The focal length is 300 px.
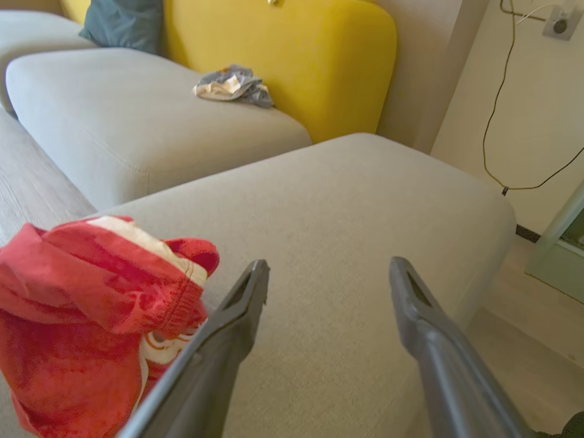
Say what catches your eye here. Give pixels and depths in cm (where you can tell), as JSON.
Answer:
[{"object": "seat", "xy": [332, 201], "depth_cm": 54.6}, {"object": "yellow backrest", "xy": [301, 55], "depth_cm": 85.7}, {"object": "clothing", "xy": [82, 316]}, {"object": "crumpled grey cloth", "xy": [234, 86], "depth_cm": 86.1}]

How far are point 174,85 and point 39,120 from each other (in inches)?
16.65

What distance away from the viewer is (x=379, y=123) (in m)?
1.094

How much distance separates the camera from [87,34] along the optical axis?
132.0 cm

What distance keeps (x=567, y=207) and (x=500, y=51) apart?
571 millimetres

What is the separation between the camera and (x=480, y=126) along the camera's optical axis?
3.565ft

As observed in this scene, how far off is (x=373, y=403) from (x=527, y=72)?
1166mm

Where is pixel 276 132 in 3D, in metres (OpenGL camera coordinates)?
(-0.040, 0.230, -0.819)

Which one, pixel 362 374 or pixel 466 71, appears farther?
pixel 466 71

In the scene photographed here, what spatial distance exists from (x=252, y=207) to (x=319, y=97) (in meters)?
0.499

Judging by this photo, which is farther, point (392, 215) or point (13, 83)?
point (13, 83)

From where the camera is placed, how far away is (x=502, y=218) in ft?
1.949

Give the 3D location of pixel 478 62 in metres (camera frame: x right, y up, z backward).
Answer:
(0.665, 0.560, -1.006)

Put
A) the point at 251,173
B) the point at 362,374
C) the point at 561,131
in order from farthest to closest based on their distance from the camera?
the point at 561,131 → the point at 251,173 → the point at 362,374

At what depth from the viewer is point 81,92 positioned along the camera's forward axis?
0.883 metres

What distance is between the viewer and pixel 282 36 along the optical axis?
2.894ft

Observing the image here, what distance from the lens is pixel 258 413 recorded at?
27.9 cm

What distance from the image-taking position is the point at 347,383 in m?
0.304
